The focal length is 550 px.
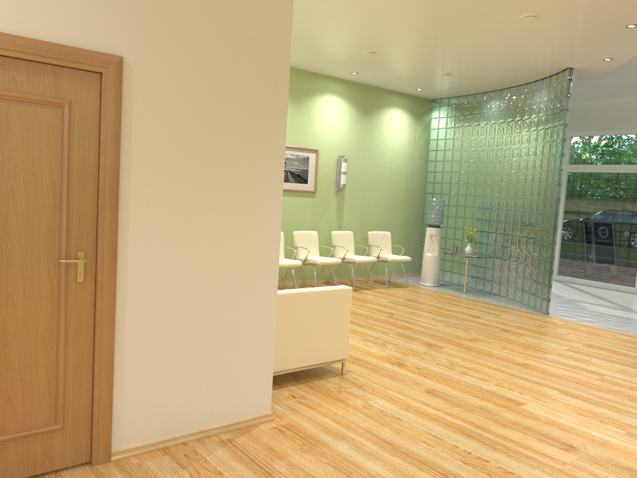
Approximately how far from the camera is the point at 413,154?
10.2 m

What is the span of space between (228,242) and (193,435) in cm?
116

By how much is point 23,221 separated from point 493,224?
25.7 ft

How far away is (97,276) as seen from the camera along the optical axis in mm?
2807

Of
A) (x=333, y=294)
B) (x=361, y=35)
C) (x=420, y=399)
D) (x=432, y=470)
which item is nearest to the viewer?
(x=432, y=470)

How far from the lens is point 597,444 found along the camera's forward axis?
3553 mm

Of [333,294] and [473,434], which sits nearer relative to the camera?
[473,434]

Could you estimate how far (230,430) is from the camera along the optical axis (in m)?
3.41

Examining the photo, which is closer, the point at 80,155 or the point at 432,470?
the point at 80,155

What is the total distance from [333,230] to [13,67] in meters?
6.91

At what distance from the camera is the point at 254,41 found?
10.7 feet

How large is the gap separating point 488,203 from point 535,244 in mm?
1389

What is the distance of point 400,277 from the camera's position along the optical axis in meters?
10.3

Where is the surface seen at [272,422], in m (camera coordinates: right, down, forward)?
(-0.30, 1.19, 3.58)

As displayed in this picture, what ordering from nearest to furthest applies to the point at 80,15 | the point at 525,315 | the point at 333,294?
the point at 80,15 → the point at 333,294 → the point at 525,315

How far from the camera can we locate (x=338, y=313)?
4.46 meters

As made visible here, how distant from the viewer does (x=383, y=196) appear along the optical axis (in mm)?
9833

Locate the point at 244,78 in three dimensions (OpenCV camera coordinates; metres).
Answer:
(-0.44, -0.94, 3.23)

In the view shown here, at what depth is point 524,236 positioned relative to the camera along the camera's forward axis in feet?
27.5

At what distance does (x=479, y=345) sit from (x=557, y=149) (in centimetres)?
333

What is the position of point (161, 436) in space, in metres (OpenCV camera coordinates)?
(-0.89, 1.12, 3.14)

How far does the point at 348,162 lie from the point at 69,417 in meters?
7.00

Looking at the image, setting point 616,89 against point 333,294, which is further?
point 616,89
